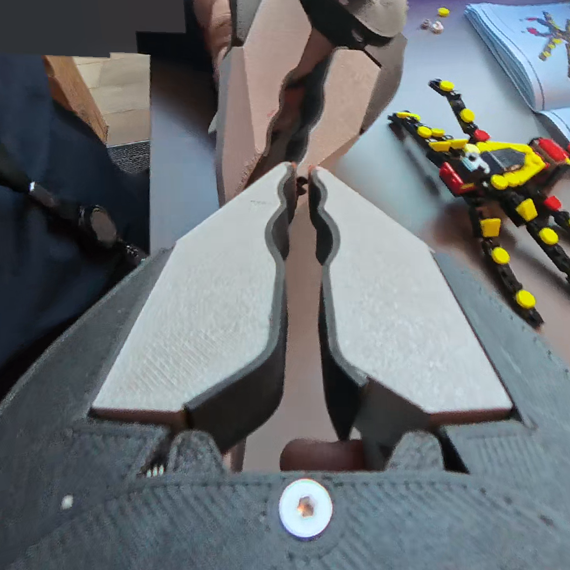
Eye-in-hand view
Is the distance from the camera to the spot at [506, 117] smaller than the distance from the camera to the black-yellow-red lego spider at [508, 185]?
no
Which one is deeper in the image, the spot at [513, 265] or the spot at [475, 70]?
the spot at [475, 70]
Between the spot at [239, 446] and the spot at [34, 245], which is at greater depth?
the spot at [34, 245]
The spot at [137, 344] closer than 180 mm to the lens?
yes
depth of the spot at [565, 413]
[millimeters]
~67 mm
